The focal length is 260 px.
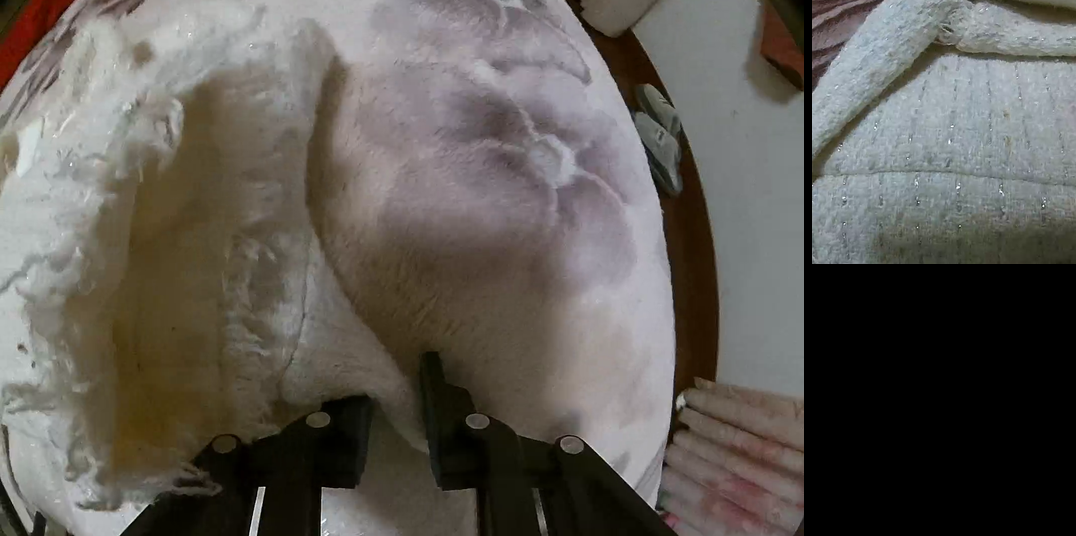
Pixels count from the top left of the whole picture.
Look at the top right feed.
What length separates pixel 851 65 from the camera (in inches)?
4.69

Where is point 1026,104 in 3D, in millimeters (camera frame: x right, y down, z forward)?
(38, -14, 116)

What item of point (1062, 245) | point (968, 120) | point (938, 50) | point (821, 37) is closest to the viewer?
point (1062, 245)

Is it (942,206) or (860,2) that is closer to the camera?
(942,206)

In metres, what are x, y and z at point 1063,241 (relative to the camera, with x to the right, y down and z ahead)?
(0.049, 0.042, 0.088)

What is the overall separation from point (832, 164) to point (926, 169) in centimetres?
4.3

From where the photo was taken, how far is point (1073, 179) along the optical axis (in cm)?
9.7

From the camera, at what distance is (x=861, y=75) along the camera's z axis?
0.117m

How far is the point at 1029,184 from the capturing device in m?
0.096

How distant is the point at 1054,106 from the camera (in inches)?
4.54

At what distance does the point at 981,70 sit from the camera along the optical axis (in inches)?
5.06

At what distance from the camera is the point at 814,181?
0.104m

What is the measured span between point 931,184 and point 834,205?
0.043 meters

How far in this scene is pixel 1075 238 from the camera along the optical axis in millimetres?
88

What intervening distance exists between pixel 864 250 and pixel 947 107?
0.072 metres

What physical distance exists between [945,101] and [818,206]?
75 mm

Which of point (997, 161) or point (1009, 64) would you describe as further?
point (1009, 64)

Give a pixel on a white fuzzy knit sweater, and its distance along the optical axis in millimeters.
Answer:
[1022, 144], 105 millimeters
